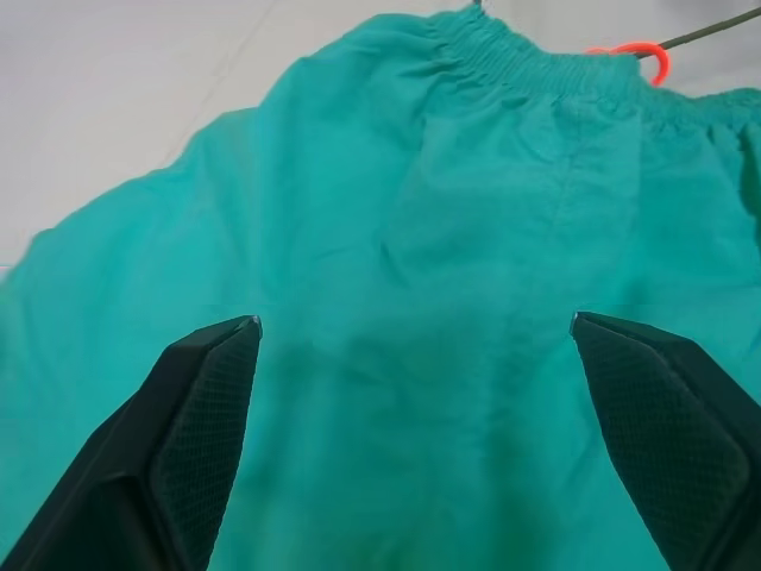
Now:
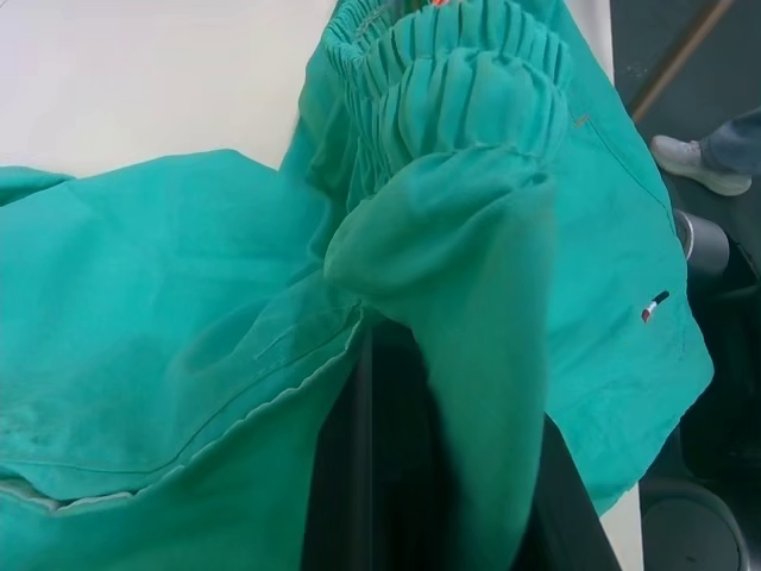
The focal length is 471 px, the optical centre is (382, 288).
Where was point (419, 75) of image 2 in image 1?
moved
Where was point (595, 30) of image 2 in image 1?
out of view
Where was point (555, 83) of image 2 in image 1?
moved
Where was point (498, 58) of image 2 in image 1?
moved
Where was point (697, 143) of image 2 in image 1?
out of view
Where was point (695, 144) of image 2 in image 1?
out of view
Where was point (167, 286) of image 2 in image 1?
[355, 377]
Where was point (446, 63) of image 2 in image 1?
moved
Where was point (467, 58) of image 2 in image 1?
moved
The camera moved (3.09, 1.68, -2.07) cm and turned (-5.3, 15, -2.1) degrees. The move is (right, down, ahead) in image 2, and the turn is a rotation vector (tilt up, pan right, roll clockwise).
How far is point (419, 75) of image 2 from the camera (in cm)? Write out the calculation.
Match in image 1: it moved, so can't triangulate
Depth by eye ≈ 7.7 cm
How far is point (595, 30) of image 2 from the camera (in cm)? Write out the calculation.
Match in image 1: out of view, so can't triangulate
Depth by eye ≈ 32.3 cm
